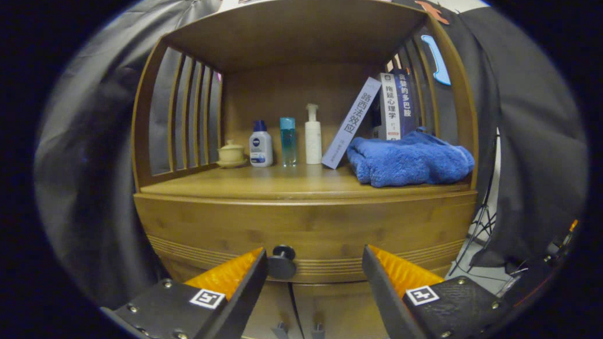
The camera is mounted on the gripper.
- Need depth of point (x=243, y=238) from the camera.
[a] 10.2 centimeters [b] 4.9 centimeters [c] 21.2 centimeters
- [c]
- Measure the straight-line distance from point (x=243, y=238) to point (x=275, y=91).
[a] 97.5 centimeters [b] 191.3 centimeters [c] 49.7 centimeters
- [c]
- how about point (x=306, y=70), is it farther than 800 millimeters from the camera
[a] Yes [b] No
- [b]
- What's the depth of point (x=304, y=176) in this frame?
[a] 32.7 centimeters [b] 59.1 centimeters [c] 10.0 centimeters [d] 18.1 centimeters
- [a]
